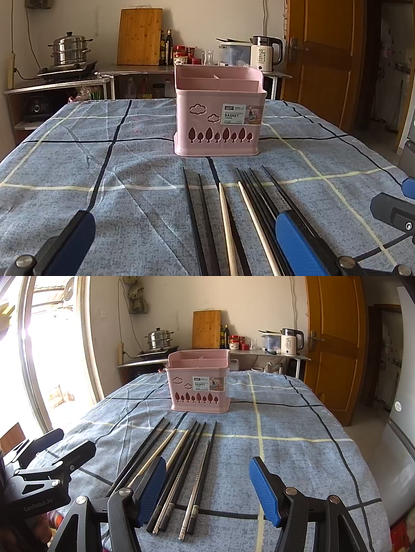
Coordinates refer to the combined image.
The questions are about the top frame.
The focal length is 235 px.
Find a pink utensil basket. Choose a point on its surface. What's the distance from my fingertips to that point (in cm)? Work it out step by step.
Where the fingertips would meet: at (183, 207), depth ≈ 13.1 cm
Pink utensil basket: at (218, 117), depth ≈ 36.2 cm
Ahead = object depth - fingertip depth = 36.2 - 13.1 = 23.1 cm
Right of the fingertips ≈ 5.4 cm
Down from the fingertips ≈ -8.0 cm
Distance = √(ahead² + right² + down²) = √(23.1² + 5.4² + (-8.0)²) = 25.0 cm
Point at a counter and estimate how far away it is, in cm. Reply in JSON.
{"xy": [141, 70], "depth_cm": 131.9}
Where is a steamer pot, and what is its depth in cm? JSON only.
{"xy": [70, 49], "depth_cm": 125.2}
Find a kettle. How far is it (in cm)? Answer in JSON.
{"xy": [266, 52], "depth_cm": 127.6}
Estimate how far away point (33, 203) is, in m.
0.249
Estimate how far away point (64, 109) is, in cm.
61.0
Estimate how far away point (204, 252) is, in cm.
20.3
